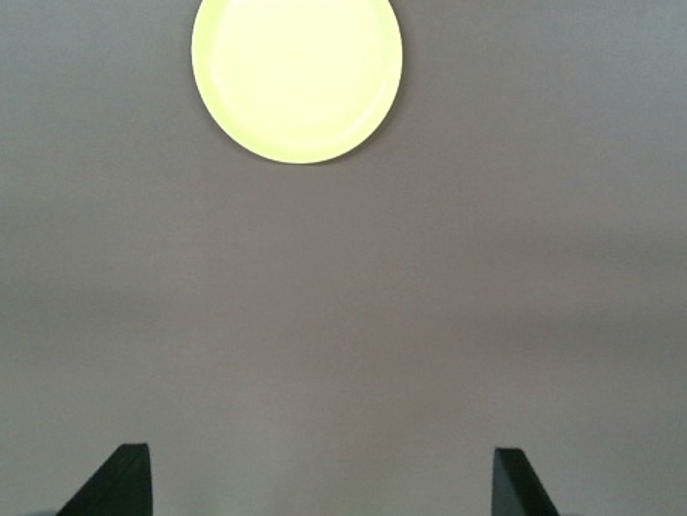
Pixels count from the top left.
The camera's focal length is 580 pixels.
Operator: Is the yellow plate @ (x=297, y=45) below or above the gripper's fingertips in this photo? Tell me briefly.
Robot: In the photo, the yellow plate @ (x=297, y=45) is above the gripper's fingertips.
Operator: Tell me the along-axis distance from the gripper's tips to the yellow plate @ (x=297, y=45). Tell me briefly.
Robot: Roughly 381 mm ahead of the tips.
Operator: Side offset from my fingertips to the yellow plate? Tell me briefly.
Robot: 47 mm left or so.
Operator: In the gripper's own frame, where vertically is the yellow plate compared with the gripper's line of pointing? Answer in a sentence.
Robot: Nudge it 201 mm up.
